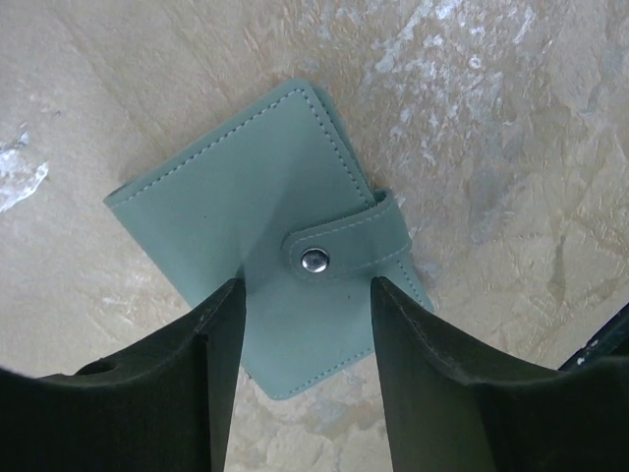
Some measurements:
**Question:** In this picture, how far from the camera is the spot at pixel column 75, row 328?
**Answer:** 17cm.

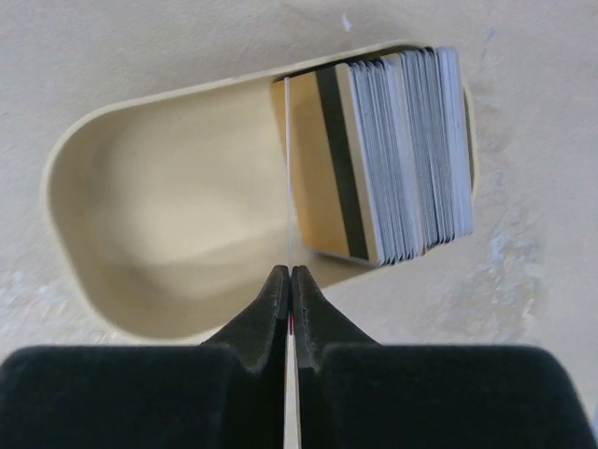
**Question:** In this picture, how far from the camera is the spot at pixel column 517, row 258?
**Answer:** 28cm.

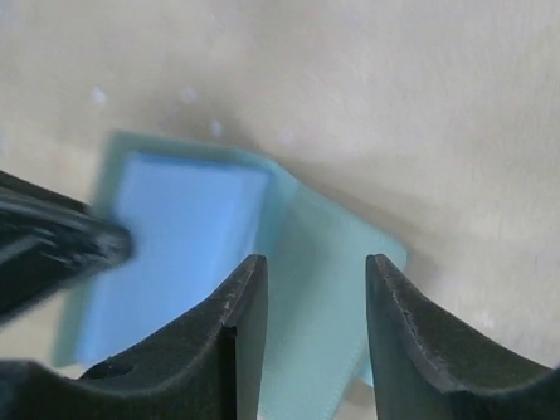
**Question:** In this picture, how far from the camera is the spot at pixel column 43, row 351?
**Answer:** 34cm.

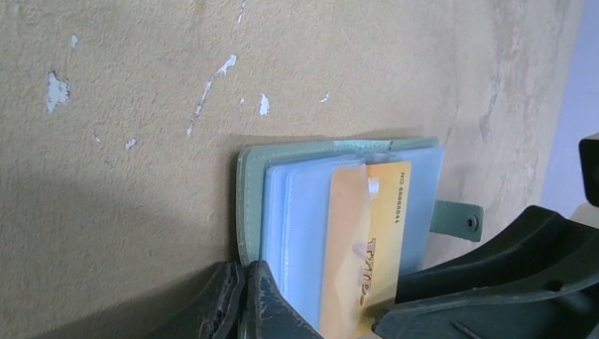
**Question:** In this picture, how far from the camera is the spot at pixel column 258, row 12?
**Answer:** 14cm.

